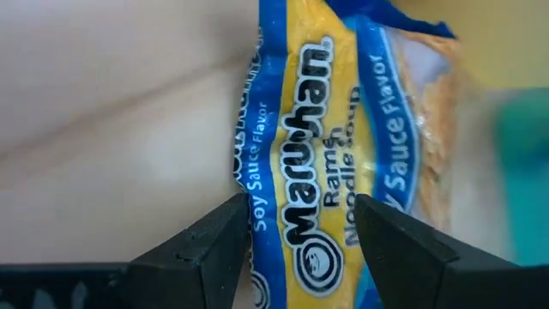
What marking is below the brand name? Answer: A white spiral-like circular logo
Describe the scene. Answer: A blue and yellow Maruchan ramen packet stands out in front of a pale beige surface, with two black gripper fingers at the bottom of the view. The background is blurry, with a yellowish shape at the top right and a teal shape at the right edge.
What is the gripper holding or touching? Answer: The packet is between the gripper's black fingers, and they appear to be holding it.
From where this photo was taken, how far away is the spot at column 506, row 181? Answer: 9 in
